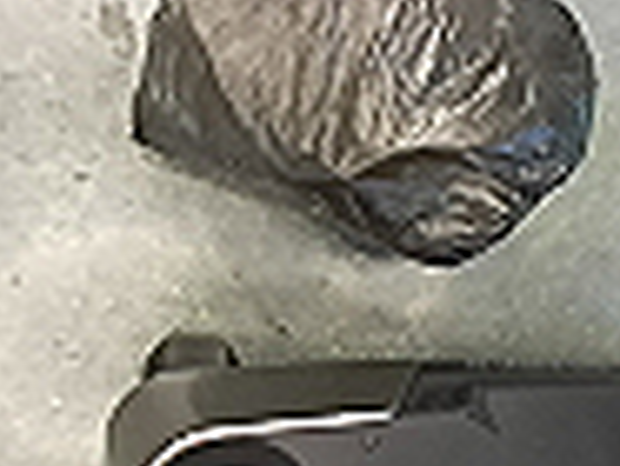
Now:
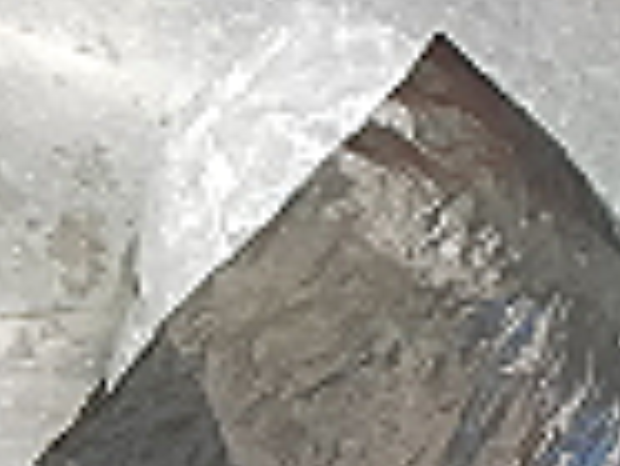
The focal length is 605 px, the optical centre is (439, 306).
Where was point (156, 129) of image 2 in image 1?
out of view
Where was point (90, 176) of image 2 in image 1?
out of view
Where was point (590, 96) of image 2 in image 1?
out of view
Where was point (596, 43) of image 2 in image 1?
out of view
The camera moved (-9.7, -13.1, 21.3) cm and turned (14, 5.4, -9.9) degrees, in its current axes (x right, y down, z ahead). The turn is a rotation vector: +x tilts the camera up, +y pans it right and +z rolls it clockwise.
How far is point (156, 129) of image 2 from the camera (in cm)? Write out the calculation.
Same point in image 1: out of view, so can't triangulate
Depth by eye: about 38.1 cm
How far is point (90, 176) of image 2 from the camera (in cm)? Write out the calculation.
Same point in image 1: out of view, so can't triangulate
Depth by eye: about 36.3 cm
